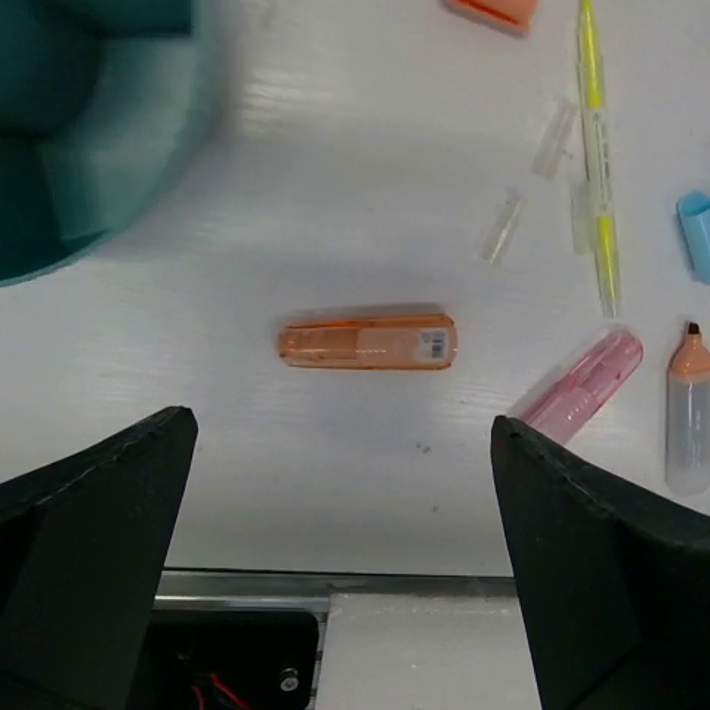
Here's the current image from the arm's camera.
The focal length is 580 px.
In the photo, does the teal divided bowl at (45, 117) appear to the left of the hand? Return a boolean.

true

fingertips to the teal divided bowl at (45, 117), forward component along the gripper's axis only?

9.9cm

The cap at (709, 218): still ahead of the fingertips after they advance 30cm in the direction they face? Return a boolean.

false

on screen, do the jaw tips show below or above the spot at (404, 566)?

above

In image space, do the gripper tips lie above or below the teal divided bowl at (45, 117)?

below

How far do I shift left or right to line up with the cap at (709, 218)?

16.8cm right

